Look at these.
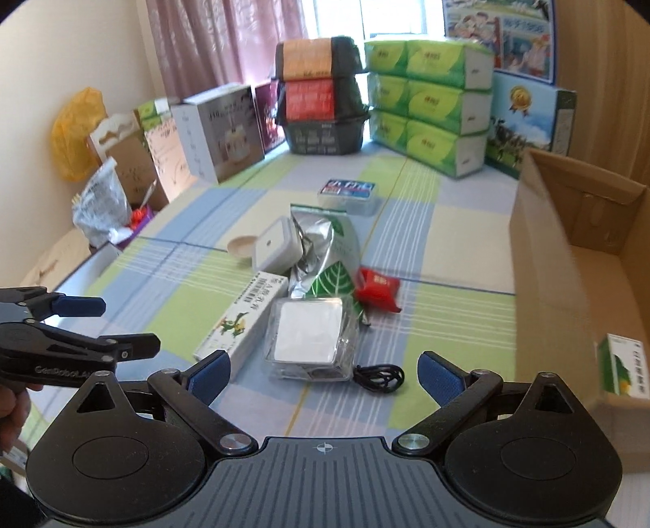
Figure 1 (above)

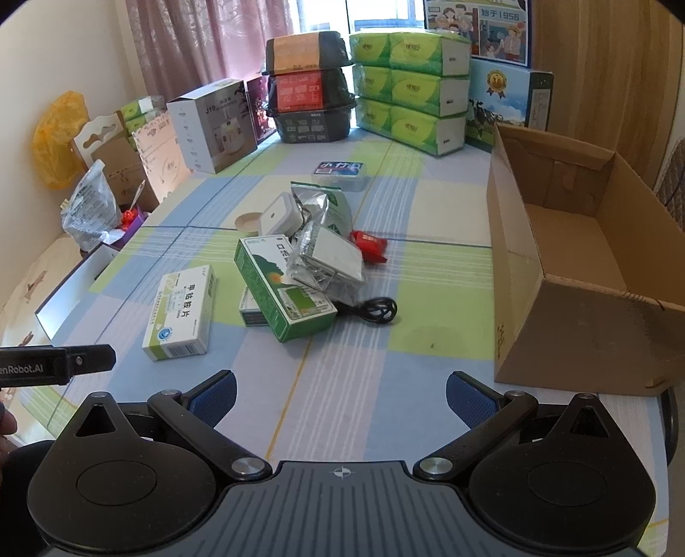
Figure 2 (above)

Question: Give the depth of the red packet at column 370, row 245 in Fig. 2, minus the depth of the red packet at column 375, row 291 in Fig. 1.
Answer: 7.3 centimetres

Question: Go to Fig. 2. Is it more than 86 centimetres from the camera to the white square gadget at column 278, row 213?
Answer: no

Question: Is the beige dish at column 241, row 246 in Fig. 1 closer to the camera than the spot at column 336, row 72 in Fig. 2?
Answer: yes

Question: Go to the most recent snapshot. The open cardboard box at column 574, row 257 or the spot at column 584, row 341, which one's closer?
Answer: the spot at column 584, row 341

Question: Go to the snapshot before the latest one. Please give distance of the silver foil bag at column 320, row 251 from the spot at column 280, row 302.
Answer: 9.1 centimetres

